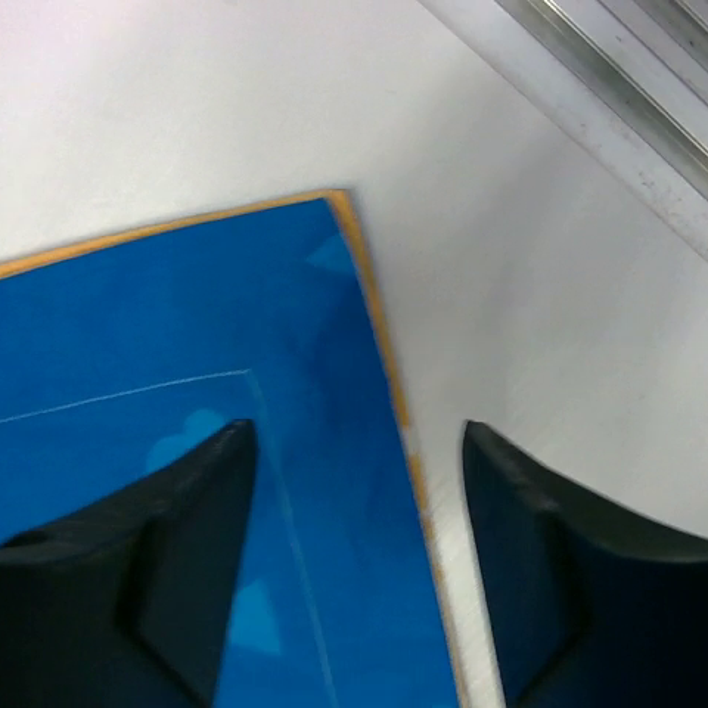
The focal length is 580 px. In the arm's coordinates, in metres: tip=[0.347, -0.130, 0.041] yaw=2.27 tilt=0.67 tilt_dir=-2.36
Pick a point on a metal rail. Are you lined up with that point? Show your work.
Metal rail: at (679, 111)
Where the gripper would land if lowered straight down: (364, 399)
Gap right in the picture ≈ 0.095 m
Gap up in the picture ≈ 0.087 m
Picture right, in the arm's axes = (cos(yaw), sin(yaw)) = (cos(2.27), sin(2.27)) = (-0.644, 0.765)
Picture up, in the arm's axes = (-sin(yaw), cos(yaw)) = (-0.765, -0.644)
Move = gap right × picture right + gap up × picture up = 0.095 × (-0.644, 0.765) + 0.087 × (-0.765, -0.644) = (-0.128, 0.017) m
Target = tip + move = (0.347, -0.130) + (-0.128, 0.017) = (0.219, -0.113) m
Distance to move = √((-0.128)² + 0.017²) = 0.129 m
Lined up (within 0.02 m)? 0.129 ≥ 0.02, so no
